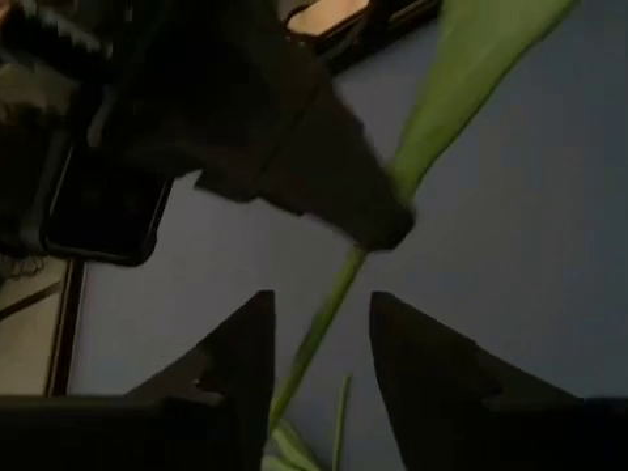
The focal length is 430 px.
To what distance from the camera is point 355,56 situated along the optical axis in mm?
551

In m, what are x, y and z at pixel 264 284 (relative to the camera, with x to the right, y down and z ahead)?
(-0.053, 0.053, 0.451)

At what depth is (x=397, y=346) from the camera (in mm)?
92

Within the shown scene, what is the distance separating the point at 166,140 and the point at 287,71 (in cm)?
3.9

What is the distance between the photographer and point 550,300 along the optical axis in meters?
0.32

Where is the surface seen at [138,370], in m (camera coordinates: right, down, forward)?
(-0.204, 0.157, 0.477)

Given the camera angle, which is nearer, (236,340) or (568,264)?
(236,340)

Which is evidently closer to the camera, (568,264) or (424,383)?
(424,383)

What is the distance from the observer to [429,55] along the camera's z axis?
1.638ft

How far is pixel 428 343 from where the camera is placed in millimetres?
78

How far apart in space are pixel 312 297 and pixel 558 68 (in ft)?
1.05

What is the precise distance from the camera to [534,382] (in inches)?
2.53

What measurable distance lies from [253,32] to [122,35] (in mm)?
35

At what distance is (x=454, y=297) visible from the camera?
0.35m

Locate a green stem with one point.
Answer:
(317, 332)

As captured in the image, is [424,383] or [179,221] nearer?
[424,383]

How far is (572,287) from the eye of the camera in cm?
31.9

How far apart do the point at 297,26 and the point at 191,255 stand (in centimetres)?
38.0
